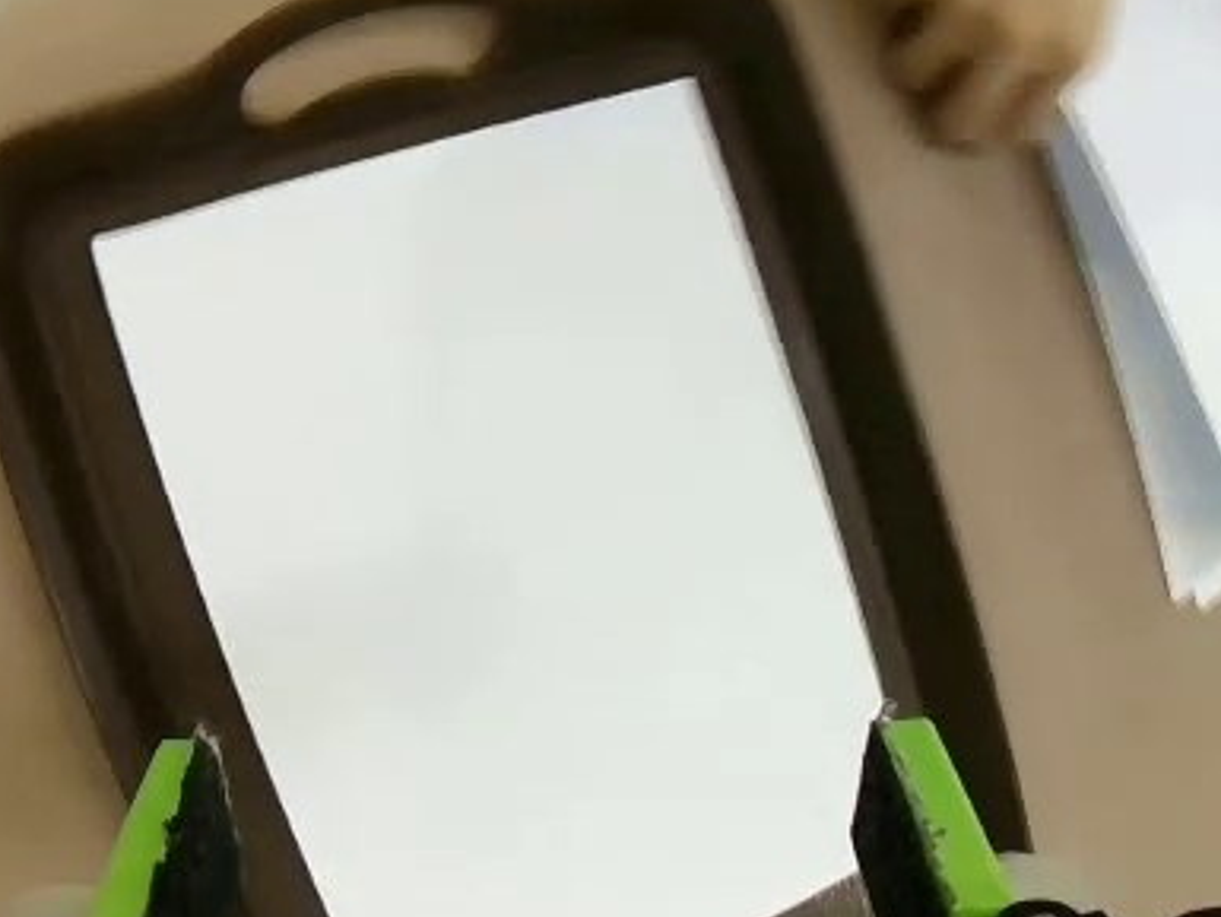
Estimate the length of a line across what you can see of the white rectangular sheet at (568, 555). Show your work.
Physical span ≈ 20.9 cm
Edges: (229, 663), (816, 477)
Span in pixels = √((816 − 229)² + (663 − 477)²) = 616 px
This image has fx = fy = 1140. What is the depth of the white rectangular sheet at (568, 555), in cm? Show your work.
Distance = focal length × physical span ÷ span in pixels = 1140 × 20.9 ÷ 616 = 38.7 cm
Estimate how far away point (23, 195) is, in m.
0.325
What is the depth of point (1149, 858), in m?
0.433
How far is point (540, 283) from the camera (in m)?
0.374
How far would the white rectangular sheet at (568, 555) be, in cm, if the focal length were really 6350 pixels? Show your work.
Distance = focal length × physical span ÷ span in pixels = 6350 × 20.9 ÷ 616 = 215.4 cm
